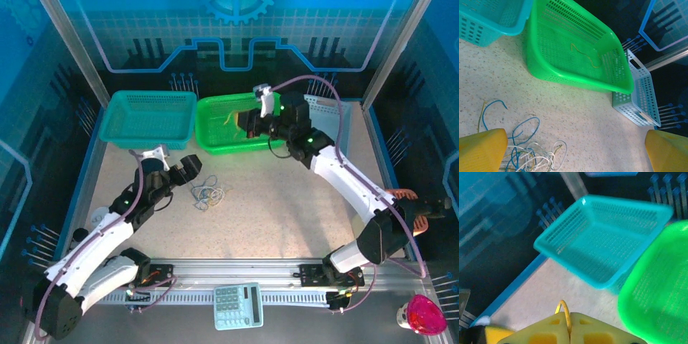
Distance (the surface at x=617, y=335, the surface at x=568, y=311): 2.8 cm
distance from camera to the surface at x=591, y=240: 66.7 cm
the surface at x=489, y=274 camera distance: 69.0 cm
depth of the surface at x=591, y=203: 66.7 cm
